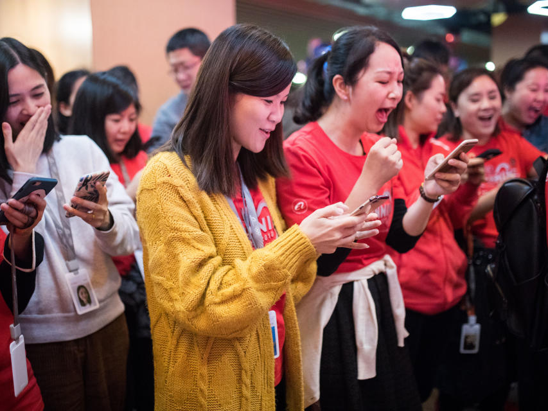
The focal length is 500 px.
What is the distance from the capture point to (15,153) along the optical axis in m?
1.62

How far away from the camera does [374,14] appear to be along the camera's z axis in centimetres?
811

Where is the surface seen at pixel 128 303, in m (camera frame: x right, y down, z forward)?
(-0.63, 0.43, 2.18)

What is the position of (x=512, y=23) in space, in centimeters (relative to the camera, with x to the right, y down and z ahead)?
(342, -261, 729)

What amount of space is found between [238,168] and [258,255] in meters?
0.41

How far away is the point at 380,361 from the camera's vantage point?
1844mm

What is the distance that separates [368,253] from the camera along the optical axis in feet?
6.28

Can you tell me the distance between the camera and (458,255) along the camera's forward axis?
2437mm

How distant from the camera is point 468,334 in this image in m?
2.53

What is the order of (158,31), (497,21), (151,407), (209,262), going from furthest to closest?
(497,21) → (158,31) → (151,407) → (209,262)

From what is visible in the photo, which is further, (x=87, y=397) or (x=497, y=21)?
(x=497, y=21)

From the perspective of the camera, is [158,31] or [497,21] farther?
[497,21]

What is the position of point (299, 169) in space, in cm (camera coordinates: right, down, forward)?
(9, -13, 179)

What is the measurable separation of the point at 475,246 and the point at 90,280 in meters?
1.93

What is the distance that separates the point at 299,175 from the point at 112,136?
3.77 ft

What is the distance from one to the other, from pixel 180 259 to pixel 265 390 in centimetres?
47

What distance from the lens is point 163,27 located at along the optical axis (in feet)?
13.7

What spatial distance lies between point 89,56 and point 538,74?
3.09 m

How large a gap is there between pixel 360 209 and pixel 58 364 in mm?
1109

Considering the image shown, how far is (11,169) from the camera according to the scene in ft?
5.57

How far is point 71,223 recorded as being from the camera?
1.76 m

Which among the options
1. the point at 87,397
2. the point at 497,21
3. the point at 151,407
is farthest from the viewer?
the point at 497,21
